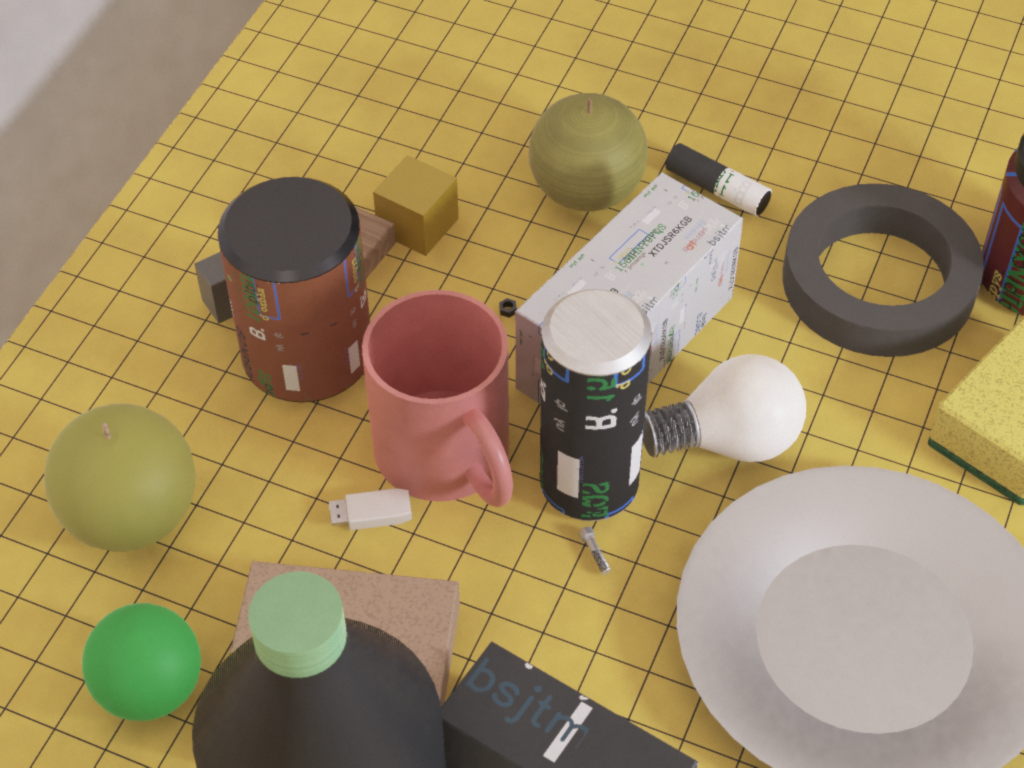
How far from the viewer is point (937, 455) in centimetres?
100.8

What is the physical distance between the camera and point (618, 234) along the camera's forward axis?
1015 mm

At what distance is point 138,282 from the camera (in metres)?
1.086

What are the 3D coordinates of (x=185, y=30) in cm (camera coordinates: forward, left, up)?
(142.4, 25.0, 27.1)

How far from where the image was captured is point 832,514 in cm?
97.3

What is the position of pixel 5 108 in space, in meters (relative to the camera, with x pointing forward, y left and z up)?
(1.222, 0.333, 0.181)

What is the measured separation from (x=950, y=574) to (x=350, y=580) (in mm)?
307

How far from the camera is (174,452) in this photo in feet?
3.089

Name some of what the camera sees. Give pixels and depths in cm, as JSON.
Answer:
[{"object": "bolt", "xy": [594, 549], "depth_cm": 96.5}, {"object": "cube", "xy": [418, 203], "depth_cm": 107.5}]

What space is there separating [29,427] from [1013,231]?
1.810ft

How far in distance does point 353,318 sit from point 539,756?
1.208 ft

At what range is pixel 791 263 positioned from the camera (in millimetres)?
1060

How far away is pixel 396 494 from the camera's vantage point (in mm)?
984

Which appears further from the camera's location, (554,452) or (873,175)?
(873,175)

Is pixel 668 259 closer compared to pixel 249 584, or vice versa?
pixel 249 584

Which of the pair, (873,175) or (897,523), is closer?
(897,523)

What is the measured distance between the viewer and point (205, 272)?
1046 mm

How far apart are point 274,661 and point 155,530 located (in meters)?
0.367
